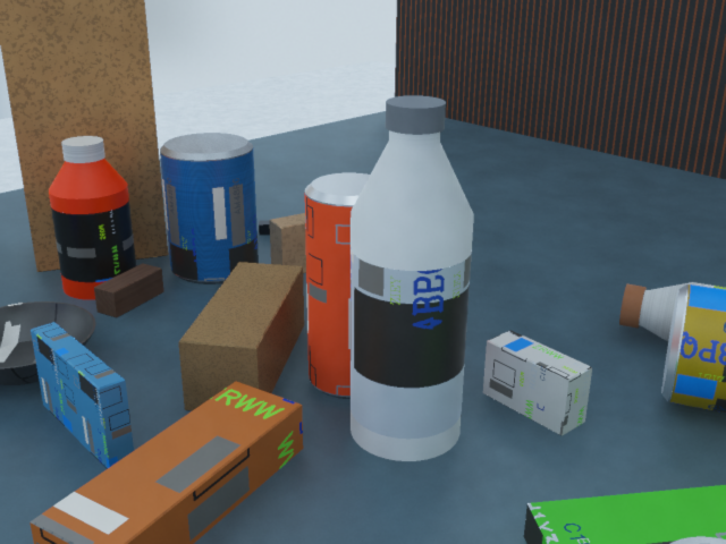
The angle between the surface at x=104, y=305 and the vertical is 0°.
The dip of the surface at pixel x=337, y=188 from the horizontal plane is 0°.
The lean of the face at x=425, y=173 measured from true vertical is 27°.
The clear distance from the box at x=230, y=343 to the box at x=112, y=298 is 0.08 meters.
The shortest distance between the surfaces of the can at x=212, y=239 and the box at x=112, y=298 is 0.02 meters.
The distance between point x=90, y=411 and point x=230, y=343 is 0.09 meters.
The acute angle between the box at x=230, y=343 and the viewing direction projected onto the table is 9°.
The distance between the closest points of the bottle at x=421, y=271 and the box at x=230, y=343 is 0.05 meters.
